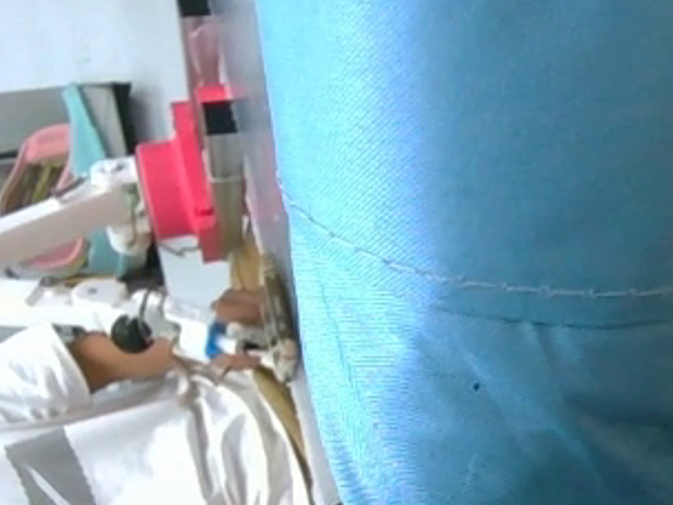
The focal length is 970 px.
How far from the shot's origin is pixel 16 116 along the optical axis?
283.0 centimetres

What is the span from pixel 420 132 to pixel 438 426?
0.03 m

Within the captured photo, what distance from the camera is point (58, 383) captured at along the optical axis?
3.914 feet

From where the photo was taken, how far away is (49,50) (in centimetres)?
272.0

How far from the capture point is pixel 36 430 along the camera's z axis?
117.2 cm

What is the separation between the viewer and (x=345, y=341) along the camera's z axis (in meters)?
0.09

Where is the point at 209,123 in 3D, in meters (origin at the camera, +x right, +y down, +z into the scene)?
(-0.104, -0.110, 0.916)

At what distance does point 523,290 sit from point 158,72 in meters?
2.65

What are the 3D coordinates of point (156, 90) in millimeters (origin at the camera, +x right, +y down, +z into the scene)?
(-427, -398, 2657)

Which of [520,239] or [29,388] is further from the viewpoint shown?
[29,388]

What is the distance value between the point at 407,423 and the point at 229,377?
112.2 cm

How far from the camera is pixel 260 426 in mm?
1150

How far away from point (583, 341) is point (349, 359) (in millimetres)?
23

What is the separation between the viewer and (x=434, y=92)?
0.254 feet

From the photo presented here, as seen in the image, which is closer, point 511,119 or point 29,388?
point 511,119

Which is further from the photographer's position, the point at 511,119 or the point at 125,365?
the point at 125,365

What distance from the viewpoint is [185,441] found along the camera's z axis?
116.0cm

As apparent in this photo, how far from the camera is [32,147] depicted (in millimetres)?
2692

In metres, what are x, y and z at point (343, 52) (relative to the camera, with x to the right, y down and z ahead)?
(0.001, -0.016, 0.082)
